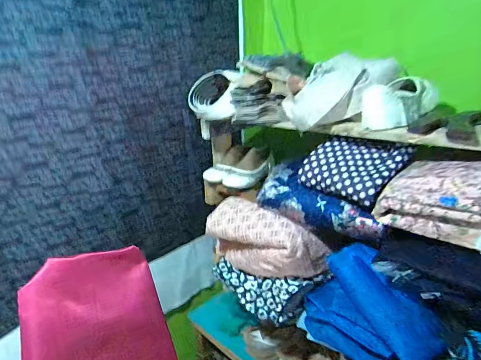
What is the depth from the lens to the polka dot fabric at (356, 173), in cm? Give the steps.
Edge pixels: (297, 176), (415, 149)
Real size across the view ≈ 25.1 cm
Size in pixels = √((415 - 297)² + (176 - 149)²) = 121 px
Focal length ≈ 330 px
Distance from the camera = focal length · real size / size in pixels = 330 · 25.1 / 121 = 68.5 cm
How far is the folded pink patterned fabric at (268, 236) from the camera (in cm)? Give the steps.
Edge pixels: (207, 217), (325, 271)
Real size across the view ≈ 33.9 cm
Size in pixels = √((325 - 207)² + (271 - 217)²) = 130 px
Distance from the camera = focal length · real size / size in pixels = 330 · 33.9 / 130 = 86.1 cm
